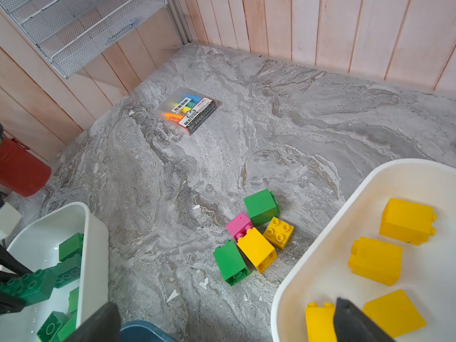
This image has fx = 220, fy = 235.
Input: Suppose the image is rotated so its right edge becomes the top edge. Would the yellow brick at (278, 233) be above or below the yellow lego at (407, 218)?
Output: below
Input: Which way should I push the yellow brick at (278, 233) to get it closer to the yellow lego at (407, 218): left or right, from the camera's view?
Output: right
